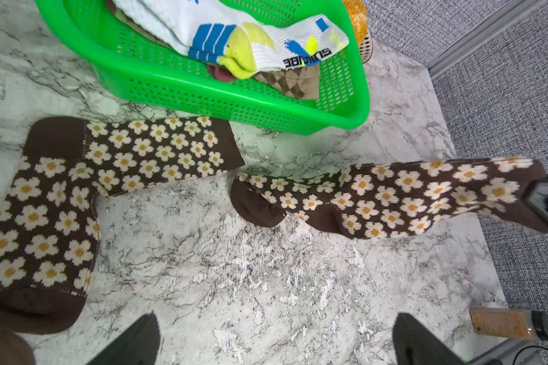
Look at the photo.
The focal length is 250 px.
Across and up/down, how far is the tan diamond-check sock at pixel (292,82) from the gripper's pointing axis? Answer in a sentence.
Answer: In the gripper frame, pointing the fingers straight at the tan diamond-check sock at pixel (292,82) calls for a shift of 36 mm to the right and 40 mm up.
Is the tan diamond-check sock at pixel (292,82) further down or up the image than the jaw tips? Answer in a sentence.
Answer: In the image, the tan diamond-check sock at pixel (292,82) appears further up.
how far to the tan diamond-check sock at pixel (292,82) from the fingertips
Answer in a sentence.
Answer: Measured at the fingertips, my distance to the tan diamond-check sock at pixel (292,82) is 384 mm.
